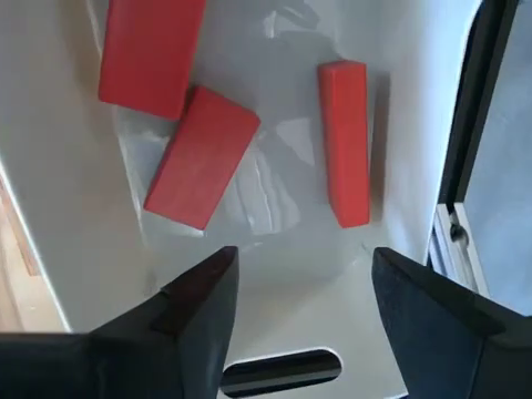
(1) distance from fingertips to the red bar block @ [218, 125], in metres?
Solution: That's about 0.079 metres.
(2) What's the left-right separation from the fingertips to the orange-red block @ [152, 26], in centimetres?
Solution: Close to 5.3 centimetres left.
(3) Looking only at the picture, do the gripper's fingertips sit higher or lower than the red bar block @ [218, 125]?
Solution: In the picture, the gripper's fingertips appear lower than the red bar block @ [218, 125].
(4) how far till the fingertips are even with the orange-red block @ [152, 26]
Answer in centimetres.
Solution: 3.7 centimetres along the approach axis.
